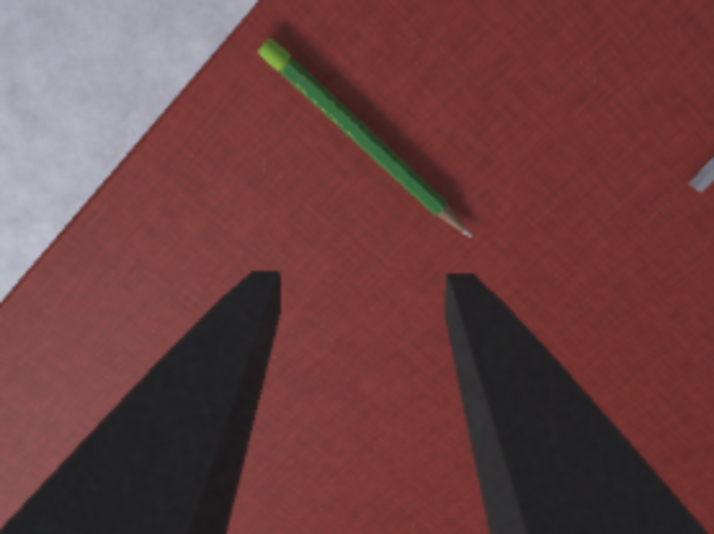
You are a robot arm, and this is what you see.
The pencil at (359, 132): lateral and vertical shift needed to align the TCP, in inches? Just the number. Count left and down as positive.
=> (0.1, -0.7)
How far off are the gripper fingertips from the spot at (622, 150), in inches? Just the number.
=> 5.7
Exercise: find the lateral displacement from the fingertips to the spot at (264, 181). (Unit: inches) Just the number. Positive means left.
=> 1.6
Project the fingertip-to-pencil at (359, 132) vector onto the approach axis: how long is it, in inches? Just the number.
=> 3.8
